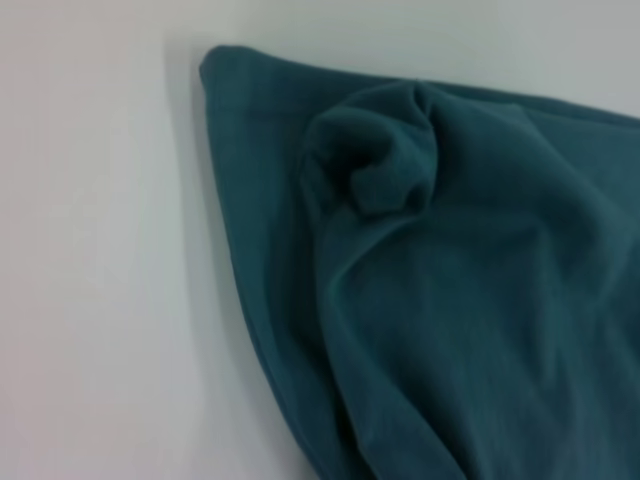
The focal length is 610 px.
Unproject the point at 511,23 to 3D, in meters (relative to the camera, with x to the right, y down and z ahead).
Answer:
(0.100, -0.111, 0.311)

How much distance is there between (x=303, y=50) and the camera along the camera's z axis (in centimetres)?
24.5

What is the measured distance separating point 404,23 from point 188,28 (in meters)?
0.104

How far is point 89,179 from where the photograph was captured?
19.3cm

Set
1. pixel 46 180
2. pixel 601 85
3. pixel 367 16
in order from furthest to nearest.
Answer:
pixel 601 85, pixel 367 16, pixel 46 180

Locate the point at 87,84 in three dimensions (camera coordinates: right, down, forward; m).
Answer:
(-0.074, -0.052, 0.201)

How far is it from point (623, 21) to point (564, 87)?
3.15 inches

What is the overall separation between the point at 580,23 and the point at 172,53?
0.785 feet

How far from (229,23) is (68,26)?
5.8 cm

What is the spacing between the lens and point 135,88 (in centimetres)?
20.8

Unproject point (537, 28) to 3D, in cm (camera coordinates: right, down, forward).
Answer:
(11.7, -11.2, 32.2)

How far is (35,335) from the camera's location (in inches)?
6.89

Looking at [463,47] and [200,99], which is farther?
[463,47]

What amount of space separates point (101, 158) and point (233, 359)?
0.256 ft

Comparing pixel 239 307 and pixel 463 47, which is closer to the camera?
pixel 239 307

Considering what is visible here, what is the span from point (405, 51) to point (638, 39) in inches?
6.96

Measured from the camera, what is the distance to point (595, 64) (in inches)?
13.36

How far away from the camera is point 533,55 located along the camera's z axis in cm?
31.5

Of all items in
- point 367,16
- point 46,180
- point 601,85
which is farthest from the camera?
point 601,85

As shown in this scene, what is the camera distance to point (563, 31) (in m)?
0.332

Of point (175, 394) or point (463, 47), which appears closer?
point (175, 394)

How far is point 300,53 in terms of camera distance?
0.244m

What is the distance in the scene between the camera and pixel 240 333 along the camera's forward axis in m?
0.206
